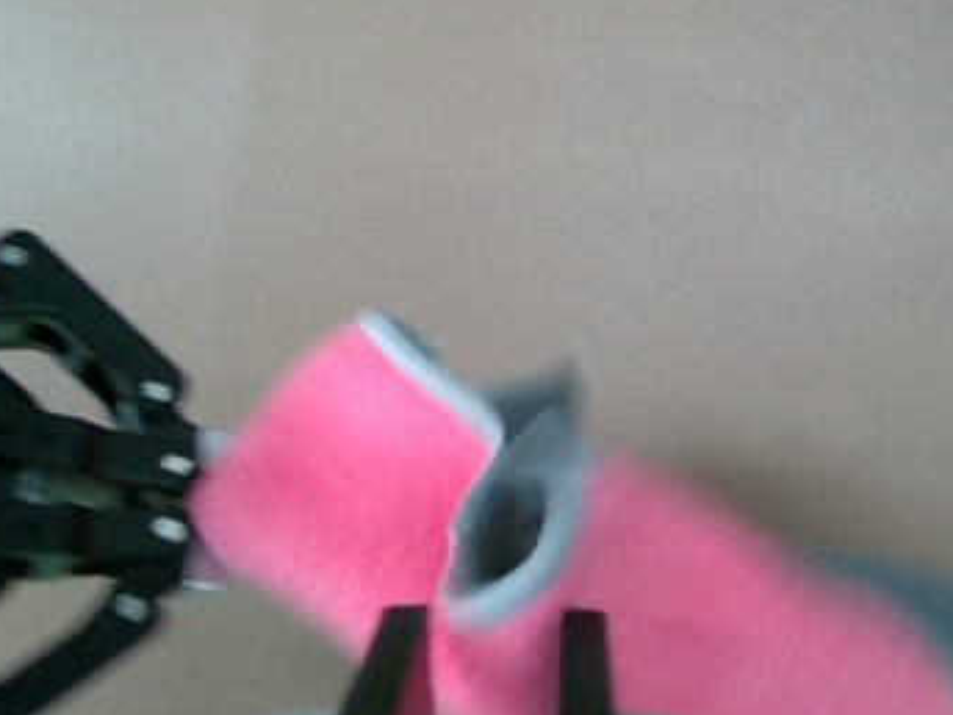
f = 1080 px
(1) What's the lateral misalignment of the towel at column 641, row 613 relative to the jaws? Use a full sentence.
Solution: The horizontal offset in the image from the tool tip to the towel at column 641, row 613 is 2.5 cm right.
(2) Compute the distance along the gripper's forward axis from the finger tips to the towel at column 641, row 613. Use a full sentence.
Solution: For the fingertips to be even with the towel at column 641, row 613, the arm must advance 3.9 cm.
